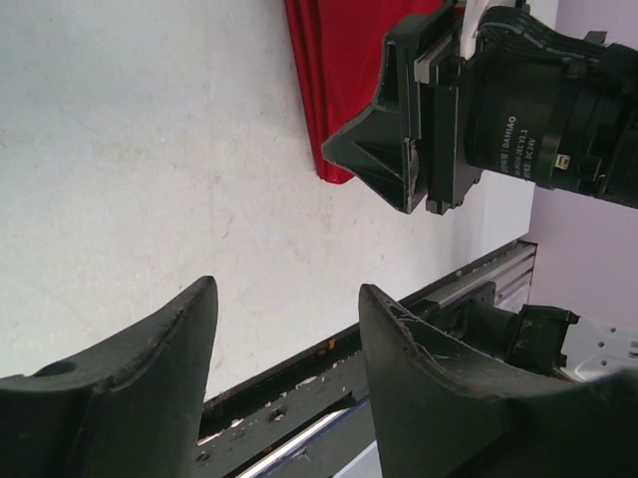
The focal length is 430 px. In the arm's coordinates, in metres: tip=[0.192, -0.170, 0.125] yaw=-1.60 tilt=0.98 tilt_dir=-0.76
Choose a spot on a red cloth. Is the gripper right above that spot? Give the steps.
Red cloth: at (338, 27)
Going straight down, the gripper lands at: (132, 240)
Gap right in the image ~ 0.159 m
Gap up in the image ~ 0.133 m
Image right, in the arm's axes = (cos(yaw), sin(yaw)) = (cos(-1.60), sin(-1.60)) = (-0.029, -1.000)
Image up, in the arm's axes = (-sin(yaw), cos(yaw)) = (1.000, -0.029)
Move = gap right * image right + gap up * image up = 0.159 * (-0.029, -1.000) + 0.133 * (1.000, -0.029) = (0.128, -0.163) m
Goal = tip + move = (0.192, -0.170) + (0.128, -0.163) = (0.320, -0.333) m
Length of the move = sqrt(0.128**2 + (-0.163)**2) = 0.207 m
Lined up (within 0.02 m)? 0.207 >= 0.02, so no
